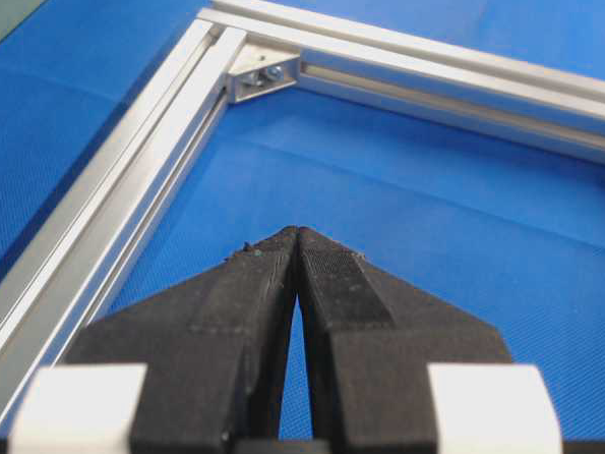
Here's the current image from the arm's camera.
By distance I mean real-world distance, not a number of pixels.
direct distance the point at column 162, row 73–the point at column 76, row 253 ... 11.3cm
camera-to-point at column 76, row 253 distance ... 24.0cm
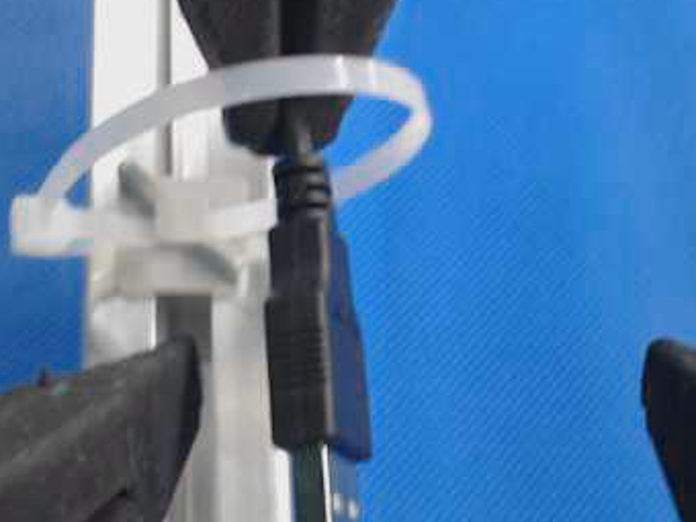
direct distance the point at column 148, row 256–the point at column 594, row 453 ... 8.3cm
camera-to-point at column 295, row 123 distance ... 15.4cm
